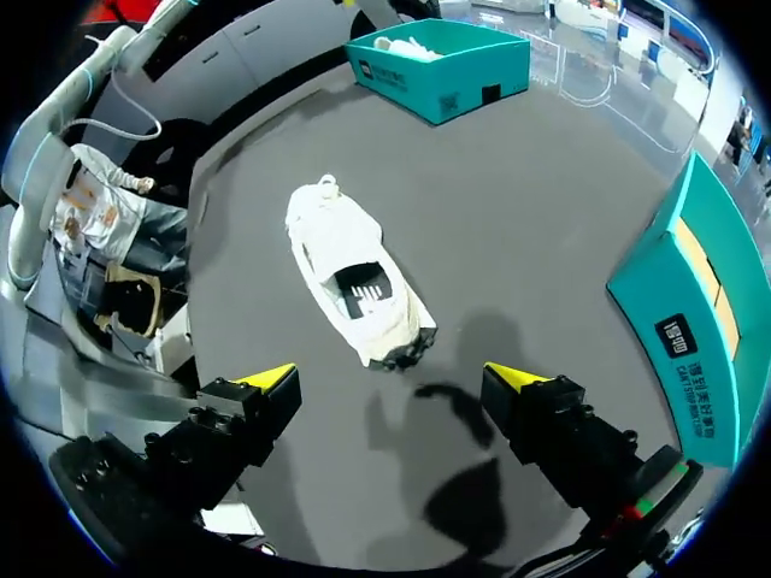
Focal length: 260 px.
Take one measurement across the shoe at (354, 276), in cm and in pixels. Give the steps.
Actual size ≈ 8.5 cm
Edge pixels: (314, 299), (391, 255)
Apparent size = √((391 - 314)² + (299 - 255)²) = 89 px
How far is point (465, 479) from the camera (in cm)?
20.7
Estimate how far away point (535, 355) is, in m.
0.245
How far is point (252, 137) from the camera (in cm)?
60.7
